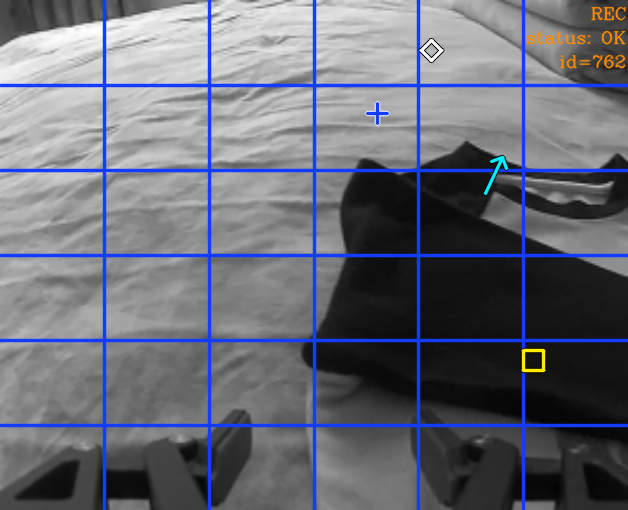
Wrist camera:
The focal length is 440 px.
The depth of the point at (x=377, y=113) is 40.9 centimetres.
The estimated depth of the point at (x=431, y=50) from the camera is 61.6 centimetres.
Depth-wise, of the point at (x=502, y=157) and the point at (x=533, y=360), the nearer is the point at (x=533, y=360).
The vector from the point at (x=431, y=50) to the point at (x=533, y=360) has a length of 57.8 centimetres.
